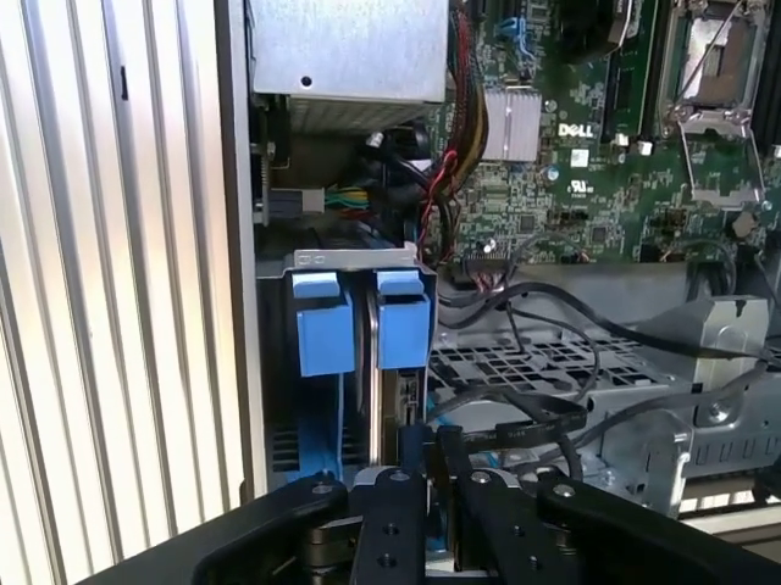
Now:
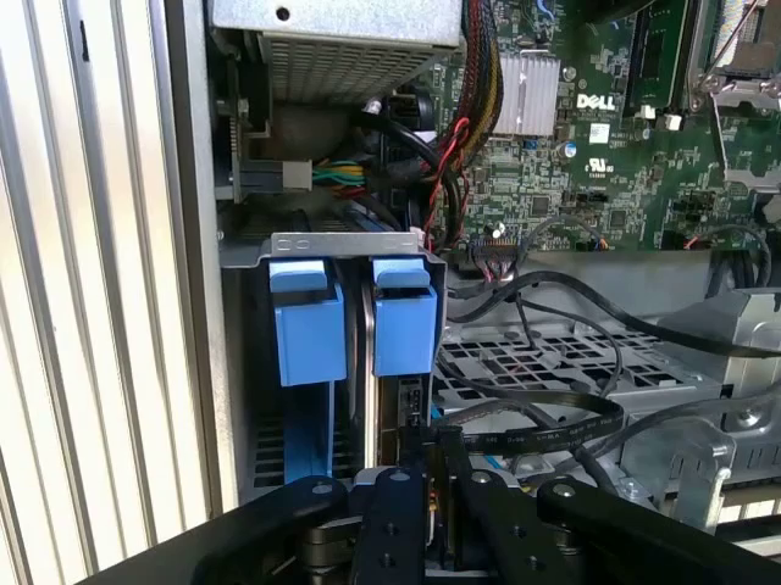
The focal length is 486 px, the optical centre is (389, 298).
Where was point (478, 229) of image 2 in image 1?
[471, 245]
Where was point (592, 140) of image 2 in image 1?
[573, 164]
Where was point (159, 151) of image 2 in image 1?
[186, 177]
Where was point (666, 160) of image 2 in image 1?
[642, 181]
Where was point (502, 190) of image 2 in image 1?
[492, 210]
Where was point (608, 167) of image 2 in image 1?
[588, 188]
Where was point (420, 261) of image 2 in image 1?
[416, 272]
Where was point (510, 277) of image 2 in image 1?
[501, 288]
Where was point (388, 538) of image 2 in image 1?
on the gripper
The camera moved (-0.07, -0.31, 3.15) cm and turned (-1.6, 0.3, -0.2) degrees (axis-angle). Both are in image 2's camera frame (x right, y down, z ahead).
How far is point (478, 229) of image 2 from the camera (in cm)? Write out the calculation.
Match in image 1: (471, 245)
Lens distortion: small
Corrected for the turn = (471, 245) rotated by (1.6, -0.3, 0.2) degrees = (469, 232)
Parallax in x = 469 - 478 = -9 px, too small to triangulate
Depth by eye ≈ 30.1 cm
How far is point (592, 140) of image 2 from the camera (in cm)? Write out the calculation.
Match in image 1: (573, 164)
Lens distortion: small
Corrected for the turn = (573, 164) rotated by (1.6, -0.3, 0.2) degrees = (572, 150)
Parallax in x = 572 - 592 = -20 px
Pixels from centre = 572 - 389 = 183 px
Depth = (focal length · move right - pixels from centre · move ahead) / parallax = (486 · (-0.07) - 183 · 3.15) / (-20) = (-34.02 - 576.45) / (-20) = -610.47 / (-20) = 30.5 cm
